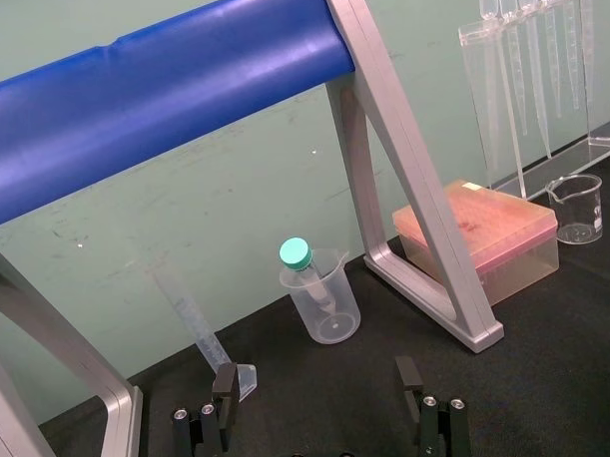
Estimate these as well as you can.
[request] Camera distance of pixel (66, 354)?
(A) 13.7 inches (B) 142.6 inches (C) 65.3 inches (D) 29.9 inches
[reply] A
[request] Please compare pixel (253, 28) and pixel (323, 116) and say which is nearer to the camera.
(A) pixel (323, 116) (B) pixel (253, 28)
[reply] B
[request] What's the depth of pixel (407, 331) in this frame?
(A) 6.2 inches (B) 27.7 inches (C) 13.1 inches (D) 58.7 inches
[reply] C
[request] Guess how far pixel (203, 263) is from the lens.
(A) 55.0 inches (B) 27.7 inches (C) 109.1 inches
[reply] B
[request] Give an estimate of the distance between pixel (466, 357) and pixel (96, 162).
(A) 6.2 inches (B) 19.1 inches (C) 10.9 inches
[reply] C
[request] Pixel (466, 357) is how far from the camera?
(A) 11.1 inches (B) 7.9 inches
[reply] A
[request] What depth would a depth sensor at the camera report for pixel (96, 162)?
(A) 19.5 inches (B) 41.2 inches (C) 9.2 inches
[reply] C
[request] Estimate the true distance between pixel (66, 354) and pixel (203, 263).
(A) 14.2 inches (B) 27.2 inches
[reply] A
